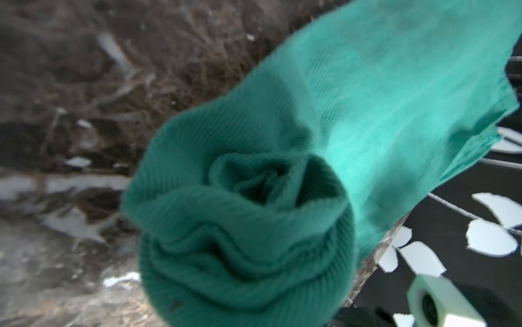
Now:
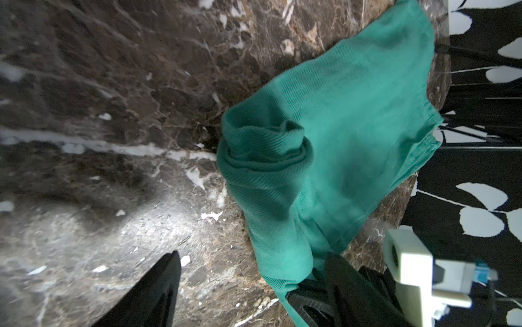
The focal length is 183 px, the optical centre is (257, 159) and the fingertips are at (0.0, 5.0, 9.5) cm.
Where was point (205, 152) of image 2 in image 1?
[98, 176]
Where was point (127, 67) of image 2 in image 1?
out of view
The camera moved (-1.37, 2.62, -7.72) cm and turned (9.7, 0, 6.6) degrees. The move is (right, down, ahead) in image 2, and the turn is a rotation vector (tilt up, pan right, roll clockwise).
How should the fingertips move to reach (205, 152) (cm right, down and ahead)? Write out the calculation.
Match in image 1: (98, 176)
Lens distortion: small
Corrected for the turn = (98, 176) rotated by (-9.7, 0, -6.6) degrees = (97, 227)
Parallax in x = 97 - 205 = -108 px
Pixels from centre = 97 - 257 = -160 px
Depth = (focal length · move right - pixels from centre · move ahead) / parallax = (183 · (-1.37) - (-160) · (-7.72)) / (-108) = (-250.71 - 1235.2) / (-108) = -1485.91 / (-108) = 13.8 cm
Right of the camera = (x - centre x) · depth / focal length = (205 - 257) · 13.8 / 183 = -3.9 cm
Down from the camera = (y - centre y) · depth / focal length = (152 - 159) · 13.8 / 183 = -0.5 cm
Offset = (right, down, depth) - fingertips = (-3.9, -0.5, 13.8) - (0.0, 5.0, 9.5) = (-3.9, -5.5, 4.3) cm
Between the fingers? no
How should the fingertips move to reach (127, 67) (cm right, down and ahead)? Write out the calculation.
Match in image 1: out of view, so can't triangulate
Depth ≈ 10.0 cm
Right of the camera ≈ -7.1 cm
Down from the camera ≈ -4.7 cm
Offset = (right, down, depth) - fingertips = (-7.1, -4.7, 10.0) - (0.0, 5.0, 9.5) = (-7.1, -9.7, 0.5) cm
Between the fingers? no
